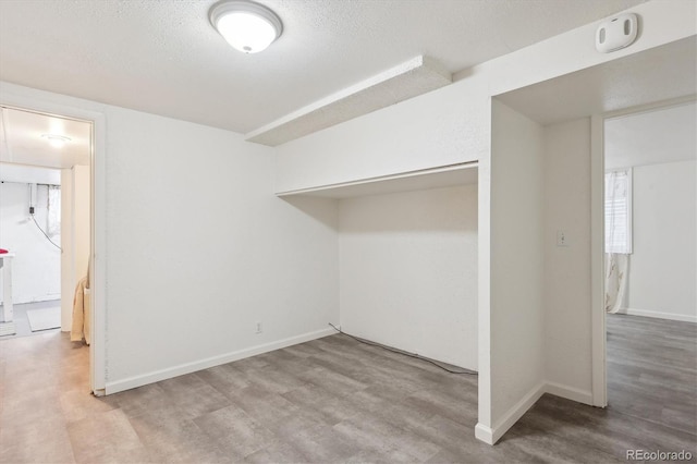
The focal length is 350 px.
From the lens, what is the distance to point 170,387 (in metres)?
3.08

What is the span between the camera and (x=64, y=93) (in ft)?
9.08

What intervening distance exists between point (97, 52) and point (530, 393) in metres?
3.79

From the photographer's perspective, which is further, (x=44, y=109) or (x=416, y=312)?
(x=416, y=312)

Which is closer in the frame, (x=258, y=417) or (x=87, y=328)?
(x=258, y=417)

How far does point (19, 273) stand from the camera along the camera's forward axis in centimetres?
675

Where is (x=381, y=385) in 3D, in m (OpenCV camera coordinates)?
(0.29, 1.34, 3.06)

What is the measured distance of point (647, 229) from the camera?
5.58m

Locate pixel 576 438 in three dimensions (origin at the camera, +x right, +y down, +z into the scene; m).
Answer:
(1.45, 1.31, 2.22)

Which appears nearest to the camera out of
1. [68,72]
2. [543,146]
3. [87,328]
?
[68,72]

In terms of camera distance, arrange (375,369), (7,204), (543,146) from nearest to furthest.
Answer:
(543,146)
(375,369)
(7,204)

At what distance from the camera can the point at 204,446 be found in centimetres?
220

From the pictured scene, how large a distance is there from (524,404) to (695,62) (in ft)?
7.64

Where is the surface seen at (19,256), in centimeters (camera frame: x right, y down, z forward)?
(-637, 47, 677)

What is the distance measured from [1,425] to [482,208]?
11.8 ft

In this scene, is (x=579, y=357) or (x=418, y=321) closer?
(x=579, y=357)

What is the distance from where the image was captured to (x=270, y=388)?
3025 millimetres

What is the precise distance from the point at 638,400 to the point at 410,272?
2.14m

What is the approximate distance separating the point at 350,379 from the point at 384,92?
8.12 feet

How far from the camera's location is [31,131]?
342 cm

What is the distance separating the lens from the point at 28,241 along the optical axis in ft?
22.5

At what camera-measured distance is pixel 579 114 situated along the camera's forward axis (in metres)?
2.63

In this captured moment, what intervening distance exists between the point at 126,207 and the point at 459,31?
2954 millimetres
